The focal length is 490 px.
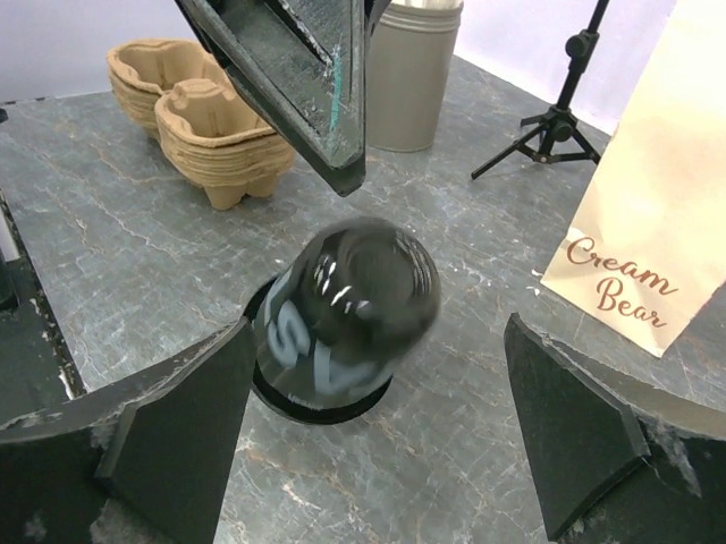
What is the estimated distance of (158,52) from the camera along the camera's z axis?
504 mm

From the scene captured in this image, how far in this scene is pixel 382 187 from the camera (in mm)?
514

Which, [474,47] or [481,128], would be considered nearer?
[481,128]

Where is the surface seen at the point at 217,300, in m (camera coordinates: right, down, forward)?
(-0.109, 0.022, 0.372)

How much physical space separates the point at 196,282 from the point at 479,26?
707 millimetres

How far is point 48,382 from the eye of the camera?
306mm

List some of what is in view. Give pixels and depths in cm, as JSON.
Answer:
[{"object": "black cup", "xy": [344, 313], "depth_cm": 20.7}, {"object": "brown paper bag", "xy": [700, 170], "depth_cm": 30.0}]

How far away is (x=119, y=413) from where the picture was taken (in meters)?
0.08

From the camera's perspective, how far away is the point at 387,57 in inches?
19.93

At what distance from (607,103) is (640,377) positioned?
497mm

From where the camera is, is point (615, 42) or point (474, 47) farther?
point (474, 47)

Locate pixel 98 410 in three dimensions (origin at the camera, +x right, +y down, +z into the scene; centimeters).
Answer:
(-4.3, 2.3, 8.2)

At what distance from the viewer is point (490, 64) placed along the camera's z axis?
839 millimetres

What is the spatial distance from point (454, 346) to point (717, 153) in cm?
21.0

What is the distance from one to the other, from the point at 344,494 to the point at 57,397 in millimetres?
182

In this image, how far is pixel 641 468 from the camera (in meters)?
0.07

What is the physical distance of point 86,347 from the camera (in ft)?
1.08
